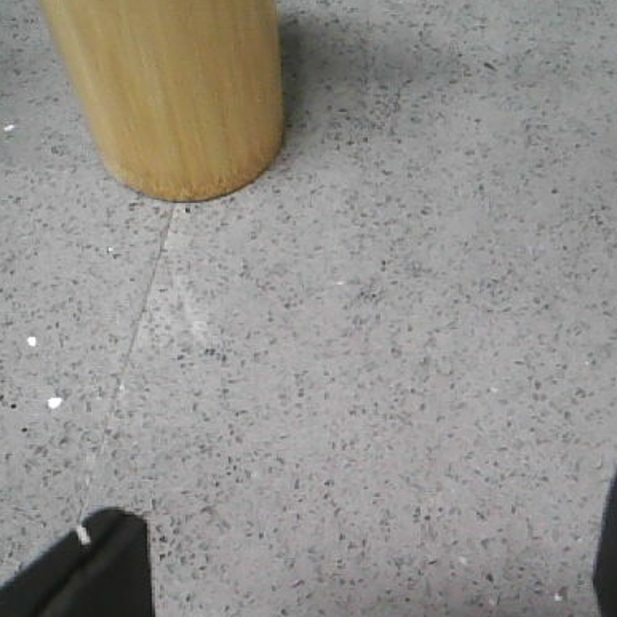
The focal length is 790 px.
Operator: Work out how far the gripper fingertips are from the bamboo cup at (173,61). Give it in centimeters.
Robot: It measures 20.0 cm.
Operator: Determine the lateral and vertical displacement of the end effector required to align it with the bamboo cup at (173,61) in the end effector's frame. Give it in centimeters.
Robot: Move 6.4 cm to the left and 6.6 cm up.
